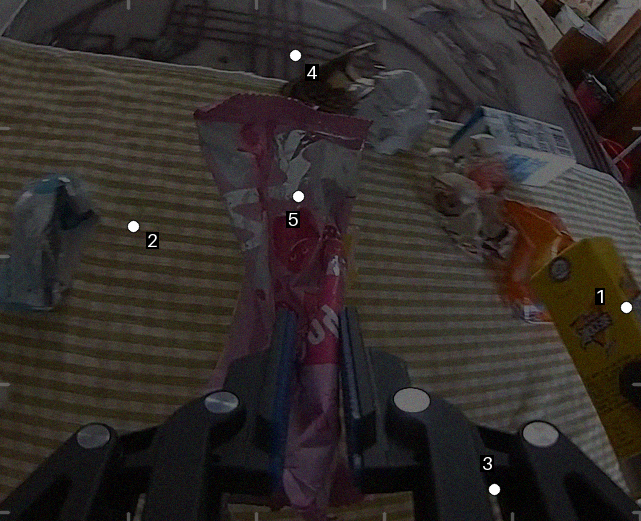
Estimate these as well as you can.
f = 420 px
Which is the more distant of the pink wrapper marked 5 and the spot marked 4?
The spot marked 4 is the more distant one.

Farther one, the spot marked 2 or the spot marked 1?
The spot marked 2 lies farther out.

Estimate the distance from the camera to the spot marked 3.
Looks like 68 mm.

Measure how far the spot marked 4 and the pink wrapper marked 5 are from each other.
My estimate is 238 mm.

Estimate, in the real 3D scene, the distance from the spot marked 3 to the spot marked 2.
About 217 mm, straight-line.

